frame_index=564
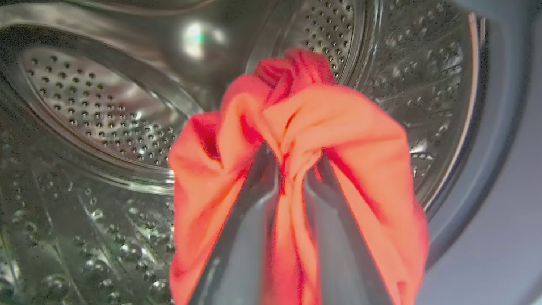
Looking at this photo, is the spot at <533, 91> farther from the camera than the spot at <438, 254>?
No.
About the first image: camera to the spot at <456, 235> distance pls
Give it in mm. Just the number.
192
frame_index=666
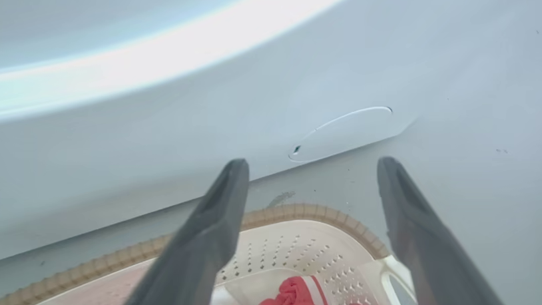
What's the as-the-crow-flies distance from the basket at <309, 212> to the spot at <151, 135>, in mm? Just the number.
114
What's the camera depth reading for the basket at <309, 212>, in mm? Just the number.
234
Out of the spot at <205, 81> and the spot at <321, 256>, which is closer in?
spot at <205, 81>
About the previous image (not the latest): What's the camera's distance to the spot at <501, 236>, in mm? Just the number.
161
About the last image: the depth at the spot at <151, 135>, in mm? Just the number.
214
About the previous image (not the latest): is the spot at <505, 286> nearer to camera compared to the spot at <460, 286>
Yes.
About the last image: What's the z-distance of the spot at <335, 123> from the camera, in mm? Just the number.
285
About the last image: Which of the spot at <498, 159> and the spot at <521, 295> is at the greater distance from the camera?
spot at <498, 159>
